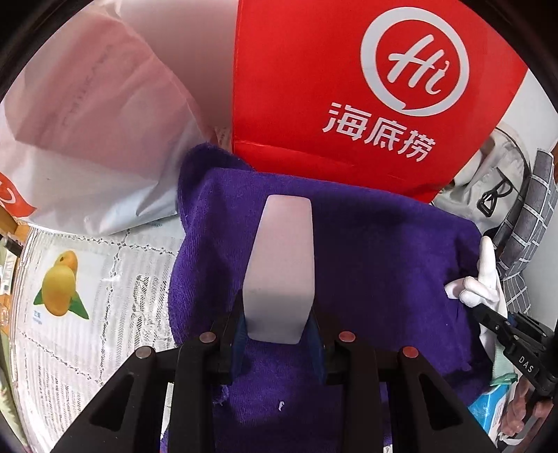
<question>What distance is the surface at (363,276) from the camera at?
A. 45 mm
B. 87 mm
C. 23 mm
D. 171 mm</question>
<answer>D</answer>
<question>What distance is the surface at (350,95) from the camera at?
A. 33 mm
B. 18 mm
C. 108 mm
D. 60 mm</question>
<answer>C</answer>
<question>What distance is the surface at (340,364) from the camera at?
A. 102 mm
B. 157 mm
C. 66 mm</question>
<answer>C</answer>
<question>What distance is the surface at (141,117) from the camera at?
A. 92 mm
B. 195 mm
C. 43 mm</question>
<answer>A</answer>
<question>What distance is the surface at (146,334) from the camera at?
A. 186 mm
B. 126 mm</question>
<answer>B</answer>
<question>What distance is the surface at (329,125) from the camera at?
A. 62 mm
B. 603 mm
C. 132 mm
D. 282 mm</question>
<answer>C</answer>
